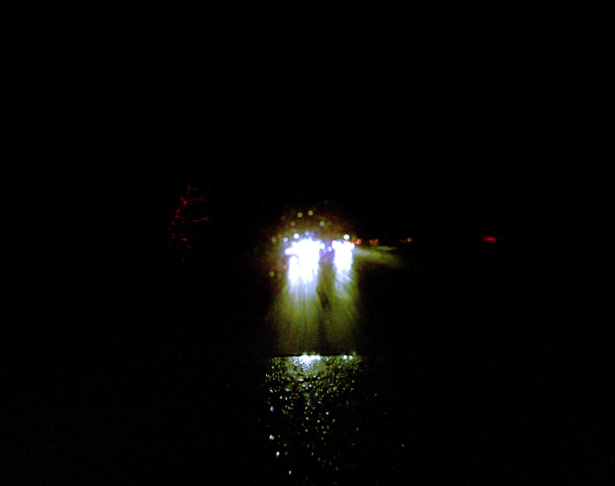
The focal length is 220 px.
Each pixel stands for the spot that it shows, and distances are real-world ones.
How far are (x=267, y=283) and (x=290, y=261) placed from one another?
9970 millimetres

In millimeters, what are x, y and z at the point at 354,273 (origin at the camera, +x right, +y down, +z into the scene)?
(2361, 1444, 11088)

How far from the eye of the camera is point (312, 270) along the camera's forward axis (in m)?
12.7

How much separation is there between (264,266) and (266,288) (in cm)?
759

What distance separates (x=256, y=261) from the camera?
20118mm

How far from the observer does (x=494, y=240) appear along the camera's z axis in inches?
931

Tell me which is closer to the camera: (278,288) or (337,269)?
(278,288)

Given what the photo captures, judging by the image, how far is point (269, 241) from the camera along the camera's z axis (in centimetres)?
4712

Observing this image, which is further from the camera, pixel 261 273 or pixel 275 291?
pixel 261 273

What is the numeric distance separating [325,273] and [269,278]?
2.96 metres

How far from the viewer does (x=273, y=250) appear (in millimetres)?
43157

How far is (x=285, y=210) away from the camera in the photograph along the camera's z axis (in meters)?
53.1

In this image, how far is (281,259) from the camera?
888 inches

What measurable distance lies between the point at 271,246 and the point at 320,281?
131 ft

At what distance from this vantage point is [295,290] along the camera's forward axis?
7685 mm

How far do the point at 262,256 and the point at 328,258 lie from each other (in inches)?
387

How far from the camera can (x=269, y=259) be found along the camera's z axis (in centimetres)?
2274

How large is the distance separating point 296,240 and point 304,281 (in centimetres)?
1994

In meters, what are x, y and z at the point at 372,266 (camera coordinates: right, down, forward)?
(4.11, 1.34, 14.01)

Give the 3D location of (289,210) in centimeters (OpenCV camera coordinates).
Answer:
(-460, -847, 5187)
